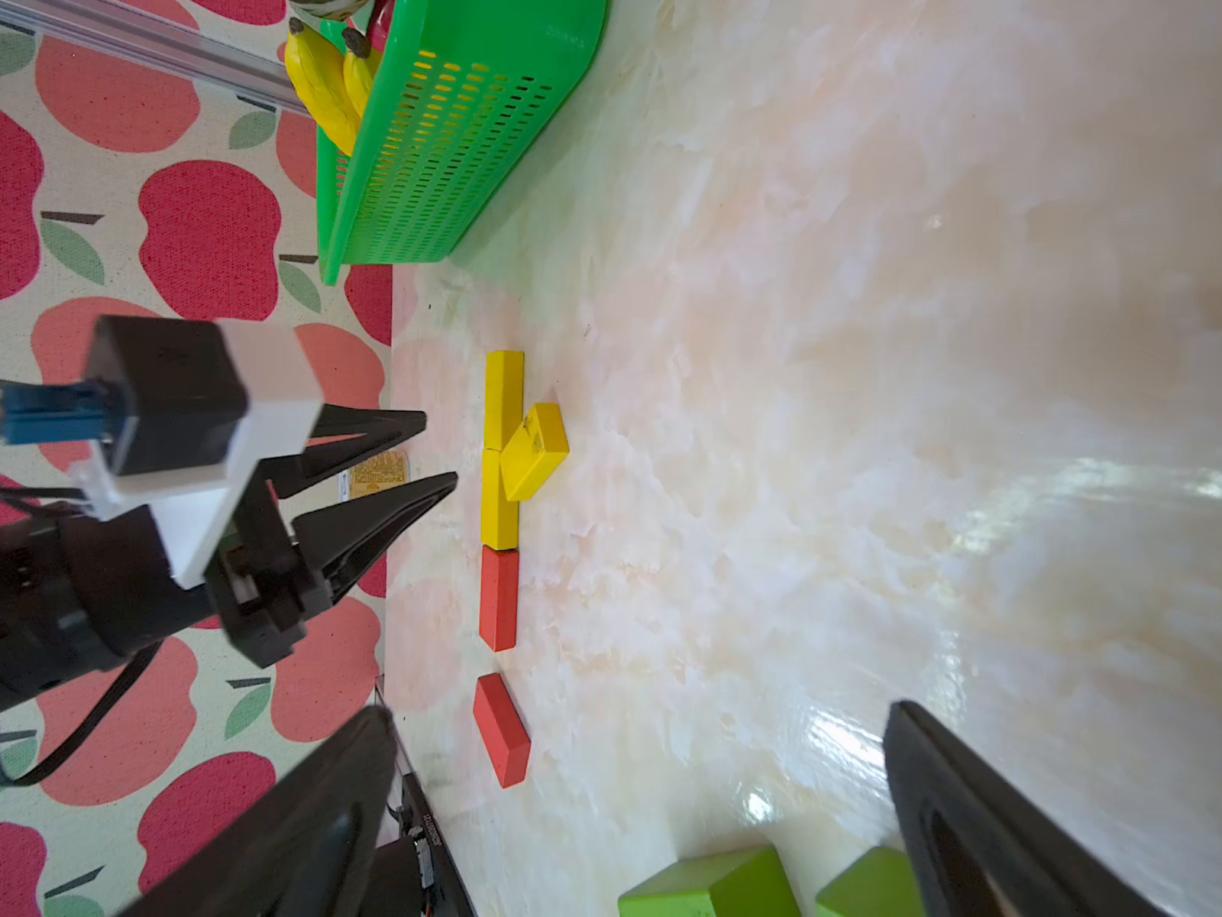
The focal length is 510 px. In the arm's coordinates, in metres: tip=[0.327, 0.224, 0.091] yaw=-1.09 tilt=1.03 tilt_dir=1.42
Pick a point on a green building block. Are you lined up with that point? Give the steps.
Green building block: at (728, 883)
Going straight down, the gripper lands at: (867, 655)
Offset right in the picture ≈ -0.034 m
Offset up in the picture ≈ -0.068 m
Picture right, in the arm's axes = (cos(yaw), sin(yaw)) = (cos(-1.09), sin(-1.09)) = (0.462, -0.887)
Picture up, in the arm's axes = (-sin(yaw), cos(yaw)) = (0.887, 0.462)
Move = offset right · picture right + offset up · picture up = -0.034 · (0.462, -0.887) + (-0.068) · (0.887, 0.462) = (-0.076, -0.001) m
Goal = tip + move = (0.327, 0.224) + (-0.076, -0.001) = (0.251, 0.223) m
Distance to move = √((-0.076)² + (-0.001)²) = 0.076 m
Lined up (within 0.02 m)? 0.076 ≥ 0.02, so no
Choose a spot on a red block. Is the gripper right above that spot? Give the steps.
Red block: at (499, 724)
Going straight down, the gripper lands at: (867, 655)
Offset right in the picture ≈ -0.243 m
Offset up in the picture ≈ -0.099 m
Picture right, in the arm's axes = (cos(yaw), sin(yaw)) = (cos(-1.09), sin(-1.09)) = (0.462, -0.887)
Picture up, in the arm's axes = (-sin(yaw), cos(yaw)) = (0.887, 0.462)
Move = offset right · picture right + offset up · picture up = -0.243 · (0.462, -0.887) + (-0.099) · (0.887, 0.462) = (-0.200, 0.170) m
Goal = tip + move = (0.327, 0.224) + (-0.200, 0.170) = (0.127, 0.394) m
Distance to move = √((-0.200)² + 0.170²) = 0.262 m
Lined up (within 0.02 m)? 0.262 ≥ 0.02, so no
